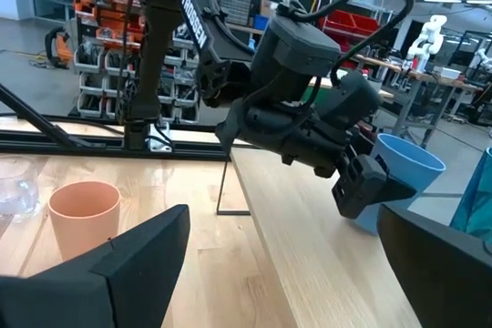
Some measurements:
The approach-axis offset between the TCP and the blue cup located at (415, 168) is 19.4 cm.
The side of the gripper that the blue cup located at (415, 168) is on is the right.
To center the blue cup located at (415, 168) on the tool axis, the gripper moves 16.0 cm right and 5.6 cm down.
